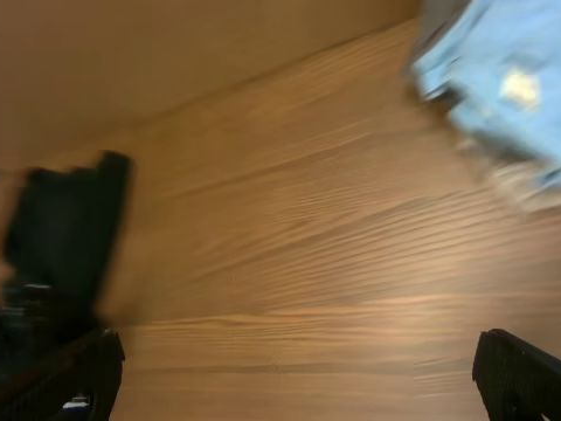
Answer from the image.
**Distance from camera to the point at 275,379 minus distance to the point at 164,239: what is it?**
-0.138 m

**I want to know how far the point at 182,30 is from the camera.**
0.498 m

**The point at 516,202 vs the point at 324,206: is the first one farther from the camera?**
no

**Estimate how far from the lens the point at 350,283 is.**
0.495 m

